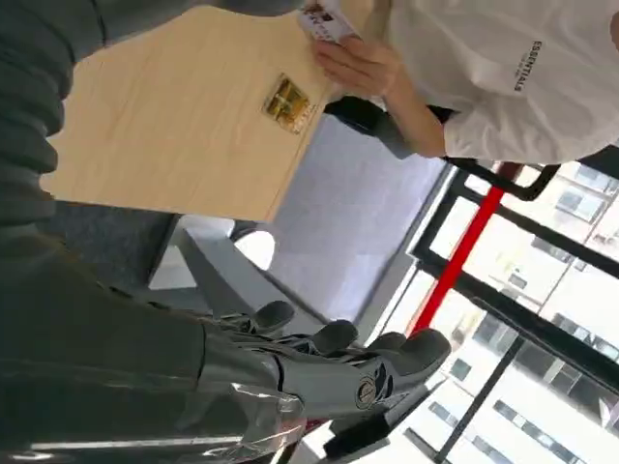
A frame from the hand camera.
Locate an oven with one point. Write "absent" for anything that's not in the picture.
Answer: absent
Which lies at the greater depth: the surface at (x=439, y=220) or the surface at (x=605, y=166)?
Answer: the surface at (x=439, y=220)
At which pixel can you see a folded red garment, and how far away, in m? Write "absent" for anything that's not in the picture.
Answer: absent
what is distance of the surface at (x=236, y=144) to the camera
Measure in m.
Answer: roughly 0.553 m
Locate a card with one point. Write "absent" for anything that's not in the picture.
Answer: (x=323, y=19)
